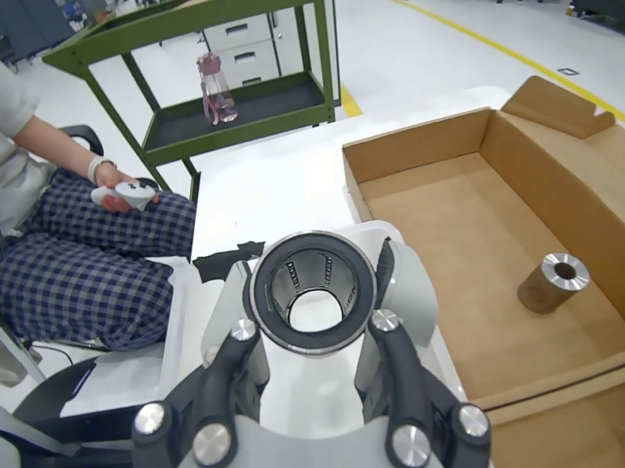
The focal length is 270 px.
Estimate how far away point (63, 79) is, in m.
3.248
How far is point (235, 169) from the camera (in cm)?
48.6
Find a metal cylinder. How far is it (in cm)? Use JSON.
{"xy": [561, 275], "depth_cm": 22.3}
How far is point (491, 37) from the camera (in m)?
2.202
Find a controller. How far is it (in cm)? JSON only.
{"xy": [136, 194], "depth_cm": 51.8}
